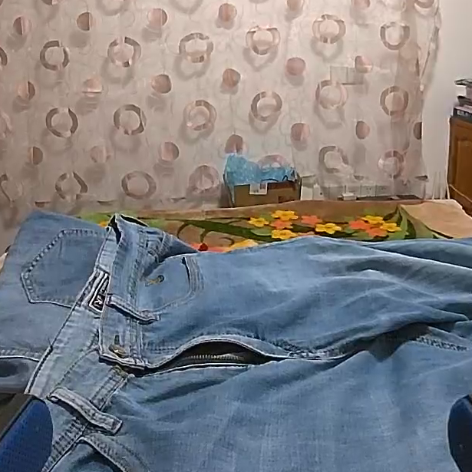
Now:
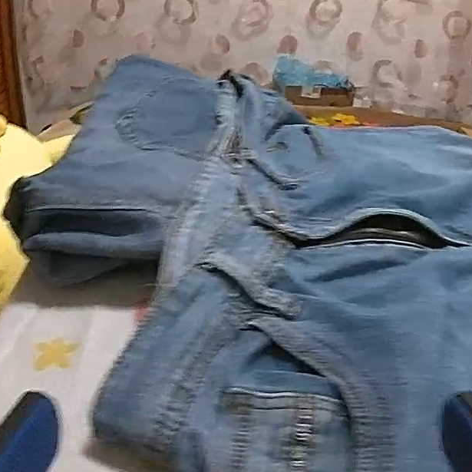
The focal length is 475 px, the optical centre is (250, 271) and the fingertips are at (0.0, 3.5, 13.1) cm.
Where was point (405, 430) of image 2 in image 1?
out of view
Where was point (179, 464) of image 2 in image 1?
out of view
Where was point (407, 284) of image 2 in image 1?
[207, 401]
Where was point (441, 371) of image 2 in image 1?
out of view
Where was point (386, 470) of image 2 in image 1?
out of view
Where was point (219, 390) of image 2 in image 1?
out of view
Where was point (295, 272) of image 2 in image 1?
[130, 397]
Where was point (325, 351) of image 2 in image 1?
[129, 458]
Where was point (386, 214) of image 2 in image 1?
[209, 342]
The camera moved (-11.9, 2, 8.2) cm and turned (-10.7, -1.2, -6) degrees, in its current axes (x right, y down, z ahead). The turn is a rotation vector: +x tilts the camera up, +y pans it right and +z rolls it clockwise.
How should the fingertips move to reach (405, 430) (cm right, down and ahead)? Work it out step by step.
In image 1: out of view, so can't triangulate
Estimated depth ~ 18.1 cm
Right of the camera ~ 6.4 cm
Down from the camera ~ 6.6 cm
Offset = (right, down, depth) - fingertips = (6.4, 6.6, 18.1) - (0.0, 3.5, 13.1) = (6.4, 3.1, 5.0) cm
Would closing now pinch that exact spot? no
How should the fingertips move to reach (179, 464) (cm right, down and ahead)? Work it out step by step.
In image 1: out of view, so can't triangulate
Estimated depth ~ 18.0 cm
Right of the camera ~ -2.9 cm
Down from the camera ~ 7.9 cm
Offset = (right, down, depth) - fingertips = (-2.9, 7.9, 18.0) - (0.0, 3.5, 13.1) = (-2.9, 4.4, 4.9) cm
Would closing now pinch that exact spot? no
